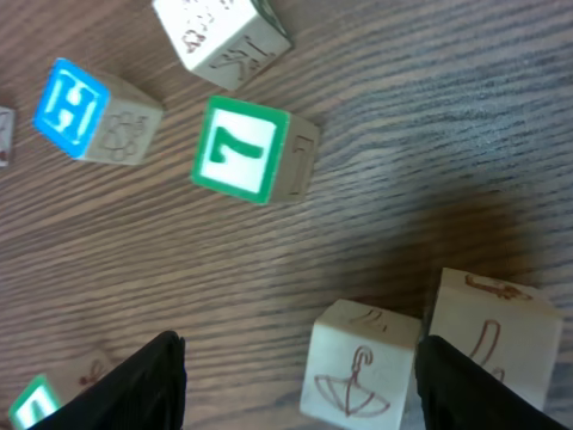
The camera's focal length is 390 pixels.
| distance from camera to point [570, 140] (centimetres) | 11 |
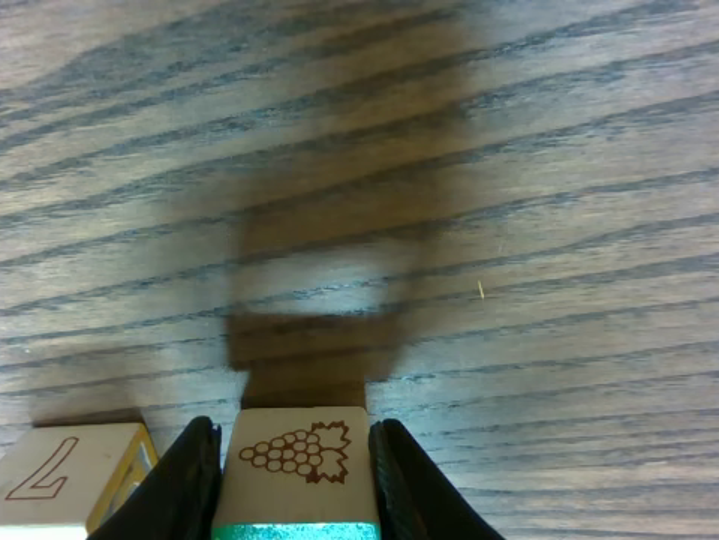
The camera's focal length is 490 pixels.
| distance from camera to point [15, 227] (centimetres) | 9 |
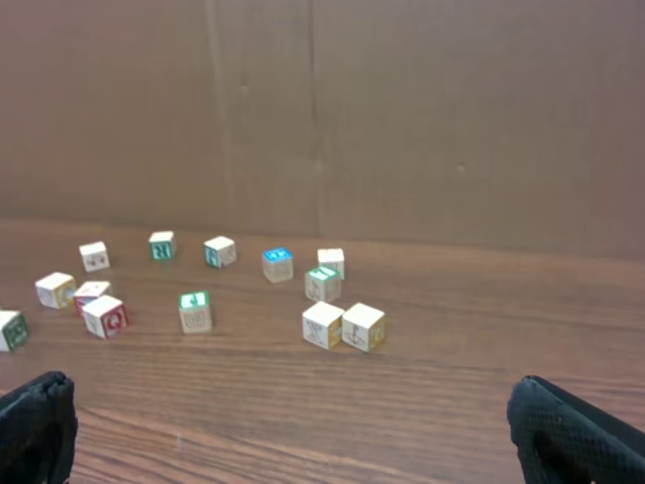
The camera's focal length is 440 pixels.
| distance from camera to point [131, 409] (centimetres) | 35 |
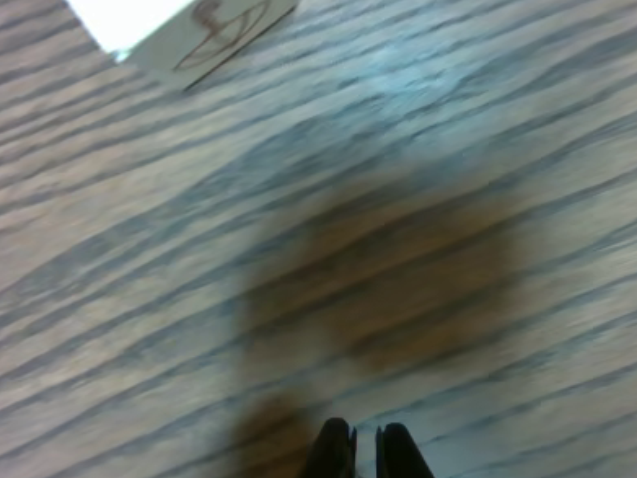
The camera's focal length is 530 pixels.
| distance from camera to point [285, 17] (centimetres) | 11 |
